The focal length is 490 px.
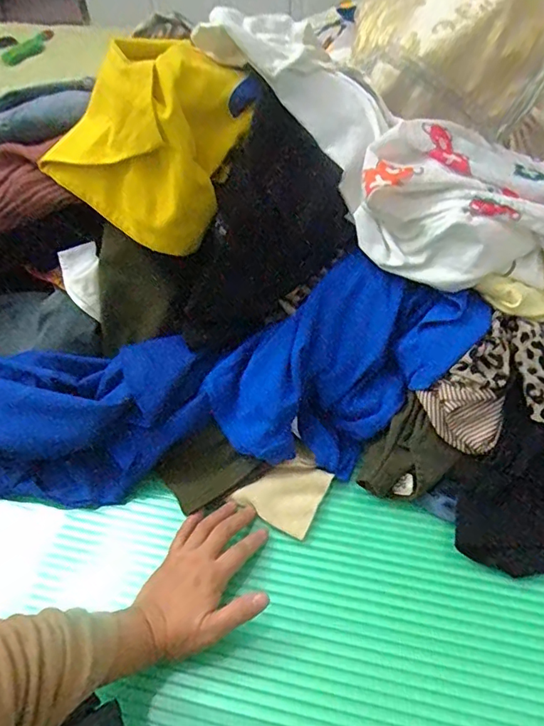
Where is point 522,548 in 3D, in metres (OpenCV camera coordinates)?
(0.247, 0.184, 0.489)

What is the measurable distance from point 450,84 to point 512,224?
336 mm

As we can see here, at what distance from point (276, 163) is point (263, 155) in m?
0.02

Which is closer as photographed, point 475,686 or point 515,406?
point 475,686

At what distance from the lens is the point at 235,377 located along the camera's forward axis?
55.2 cm

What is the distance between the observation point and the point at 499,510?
1.646 ft

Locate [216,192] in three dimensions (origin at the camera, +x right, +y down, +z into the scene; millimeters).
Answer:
(-57, -175, 508)

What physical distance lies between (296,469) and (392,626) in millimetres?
178

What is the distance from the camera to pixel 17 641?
336 mm

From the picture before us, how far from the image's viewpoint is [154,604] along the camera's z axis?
0.44m

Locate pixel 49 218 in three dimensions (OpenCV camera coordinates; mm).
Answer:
(-256, -166, 570)

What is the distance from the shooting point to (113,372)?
1.800 ft

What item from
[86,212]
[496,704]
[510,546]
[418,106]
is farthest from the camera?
[418,106]

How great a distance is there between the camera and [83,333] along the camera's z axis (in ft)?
1.82

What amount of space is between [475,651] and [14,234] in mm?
646

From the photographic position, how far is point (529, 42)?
0.66 m

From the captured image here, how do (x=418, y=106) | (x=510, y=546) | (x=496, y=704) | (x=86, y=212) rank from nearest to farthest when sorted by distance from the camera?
(x=496, y=704), (x=510, y=546), (x=86, y=212), (x=418, y=106)

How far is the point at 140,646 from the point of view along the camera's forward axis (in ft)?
1.34

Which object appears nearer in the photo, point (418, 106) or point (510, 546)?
point (510, 546)

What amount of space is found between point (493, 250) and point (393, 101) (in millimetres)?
360

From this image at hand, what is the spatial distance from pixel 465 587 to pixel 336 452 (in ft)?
0.60

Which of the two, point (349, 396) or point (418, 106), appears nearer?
point (349, 396)

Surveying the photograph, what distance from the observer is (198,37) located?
48.4cm
